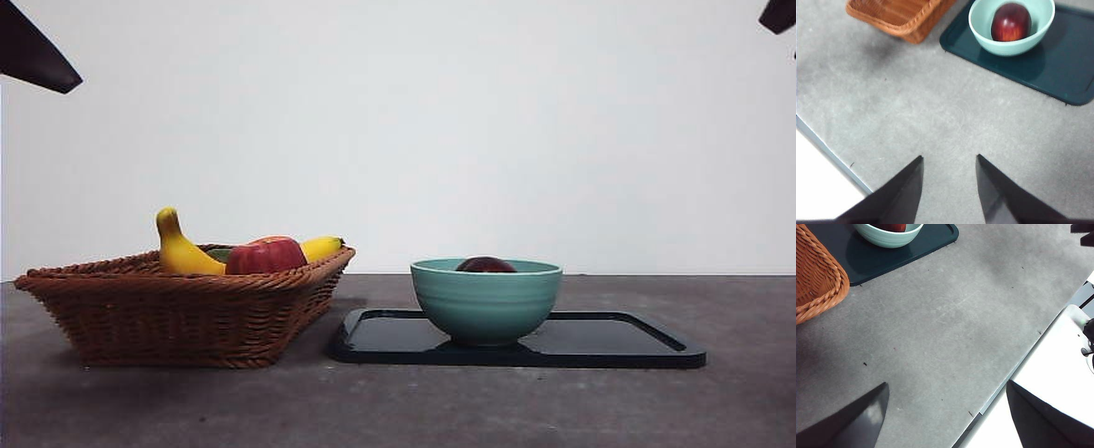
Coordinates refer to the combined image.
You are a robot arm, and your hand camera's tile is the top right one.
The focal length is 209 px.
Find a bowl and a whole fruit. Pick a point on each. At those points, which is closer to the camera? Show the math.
Bowl: at (982, 28), depth ≈ 34.3 cm
Whole fruit: at (1010, 22), depth ≈ 30.1 cm
Depths: 30.1 < 34.3
Closer: whole fruit
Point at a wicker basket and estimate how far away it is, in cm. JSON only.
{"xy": [900, 14], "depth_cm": 44.5}
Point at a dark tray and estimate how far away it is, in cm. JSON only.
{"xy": [1057, 70], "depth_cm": 30.8}
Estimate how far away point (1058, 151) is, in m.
0.266
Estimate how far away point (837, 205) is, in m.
0.313
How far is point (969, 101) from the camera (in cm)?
32.8
